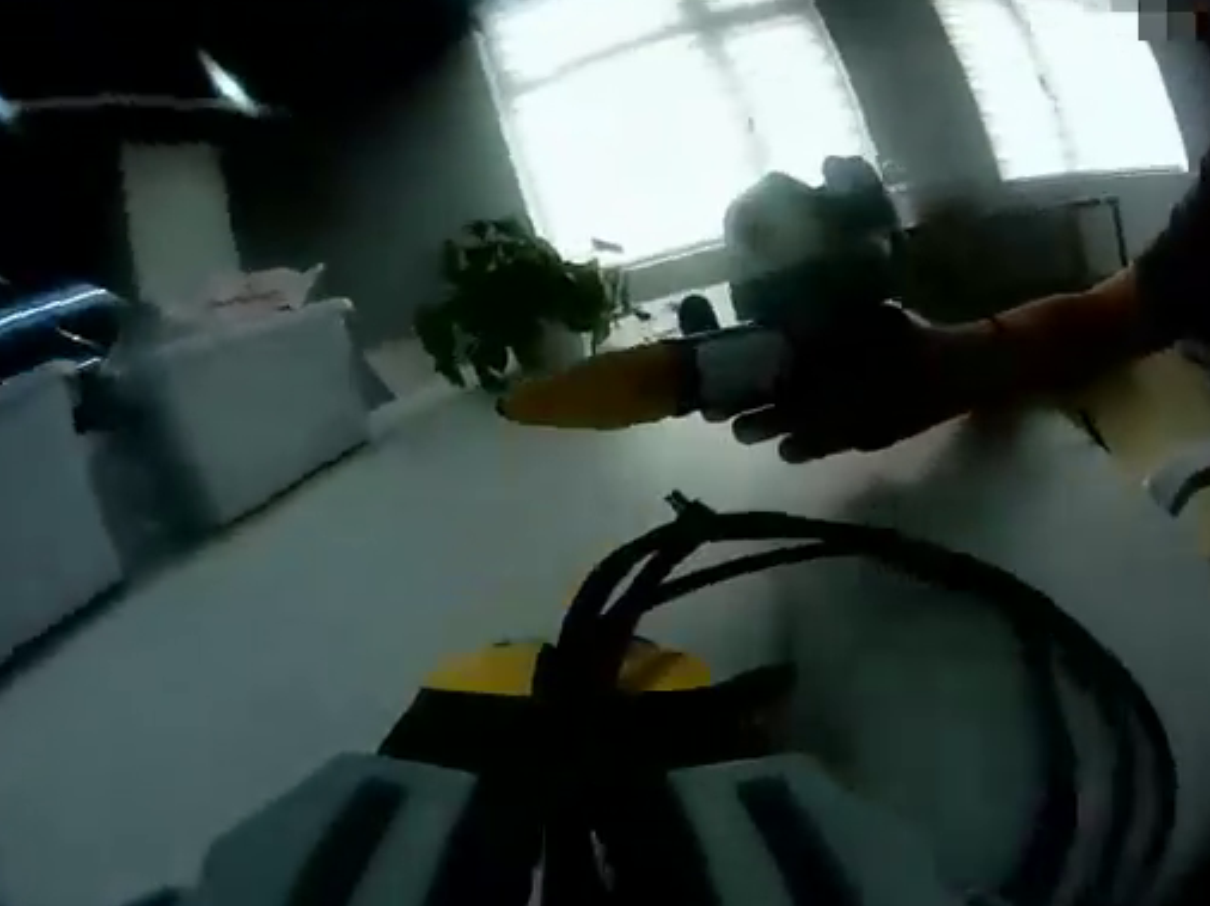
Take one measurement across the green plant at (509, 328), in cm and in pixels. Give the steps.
True size ≈ 28.5 cm
Edges: (482, 383), (551, 247)
Apparent size = sqrt((551 - 482)^2 + (383 - 247)^2) = 153 px
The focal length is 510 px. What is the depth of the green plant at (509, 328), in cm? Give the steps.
Distance from the camera = focal length * true size / apparent size = 510 * 28.5 / 153 = 95.0 cm
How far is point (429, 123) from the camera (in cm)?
255.5
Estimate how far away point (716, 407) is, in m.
0.176
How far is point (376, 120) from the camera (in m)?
2.646
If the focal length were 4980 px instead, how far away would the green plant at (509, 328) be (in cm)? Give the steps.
Distance from the camera = focal length * true size / apparent size = 4980 * 28.5 / 153 = 927.6 cm
